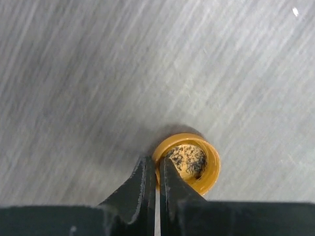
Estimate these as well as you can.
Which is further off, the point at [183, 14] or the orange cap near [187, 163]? the orange cap near [187, 163]
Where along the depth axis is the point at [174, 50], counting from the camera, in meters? 0.139m
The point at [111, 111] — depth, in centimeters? 14.5cm
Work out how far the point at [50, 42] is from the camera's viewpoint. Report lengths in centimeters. 13.1cm
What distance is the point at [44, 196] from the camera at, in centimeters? 15.7cm
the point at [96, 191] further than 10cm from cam yes
